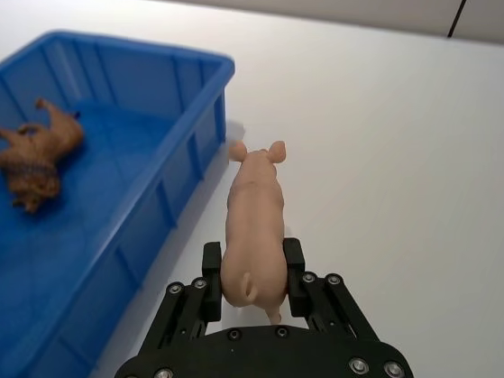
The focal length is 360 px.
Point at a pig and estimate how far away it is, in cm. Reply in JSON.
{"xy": [254, 265], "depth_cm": 15.1}
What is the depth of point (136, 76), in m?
0.30
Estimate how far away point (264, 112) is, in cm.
33.7
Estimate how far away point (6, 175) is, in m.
0.25
